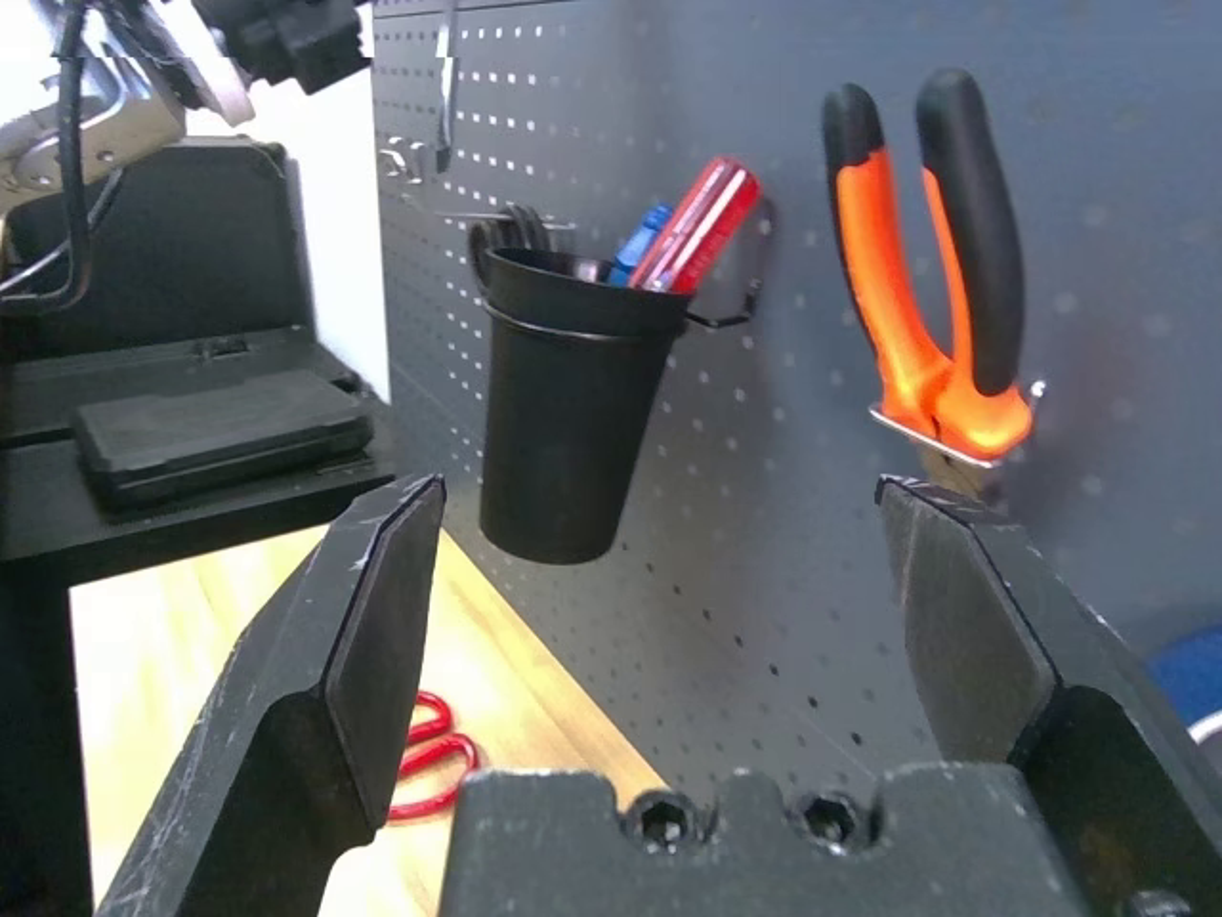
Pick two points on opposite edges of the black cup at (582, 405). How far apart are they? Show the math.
Actual size ~ 13.6 cm
Edges: (574, 562), (590, 261)
Apparent size = sqrt((590 - 574)**2 + (562 - 261)**2) = 301 px
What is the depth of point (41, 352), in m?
1.219
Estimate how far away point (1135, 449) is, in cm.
21.0
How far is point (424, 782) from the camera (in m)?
0.448
